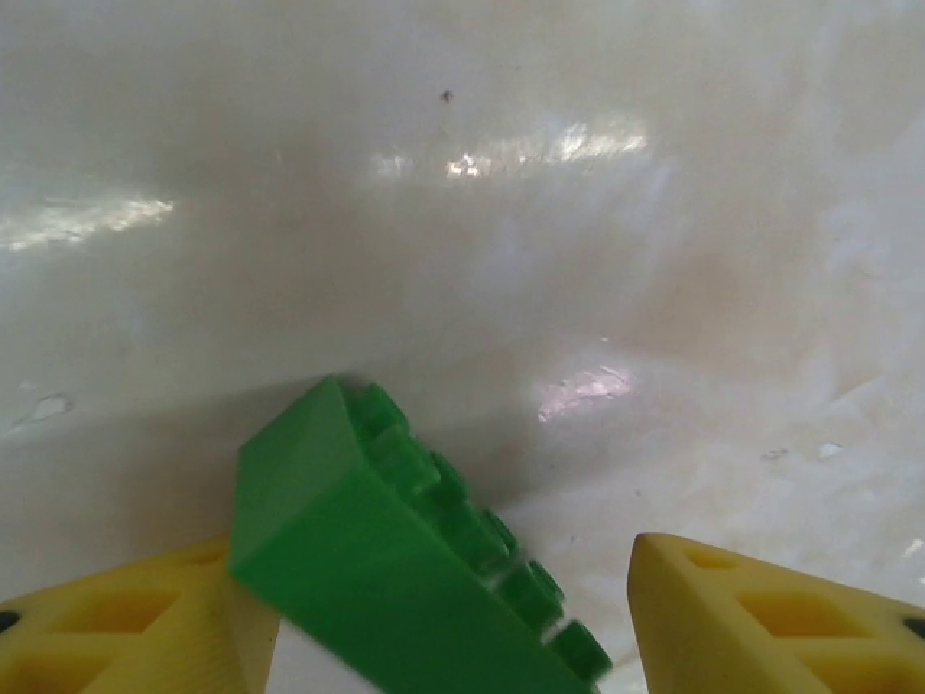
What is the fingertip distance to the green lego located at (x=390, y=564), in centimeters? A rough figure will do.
3 centimeters
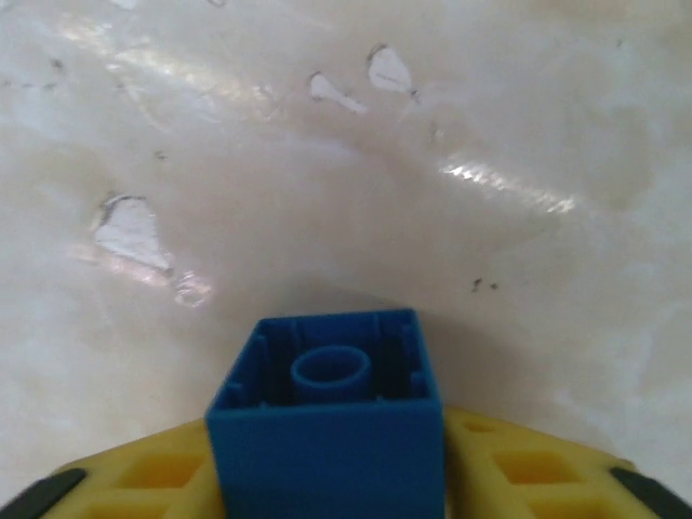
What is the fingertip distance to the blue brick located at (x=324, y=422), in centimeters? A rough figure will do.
4 centimeters
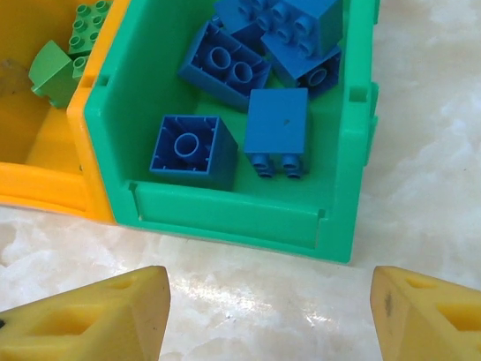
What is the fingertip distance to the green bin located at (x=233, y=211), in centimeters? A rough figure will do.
7 centimeters
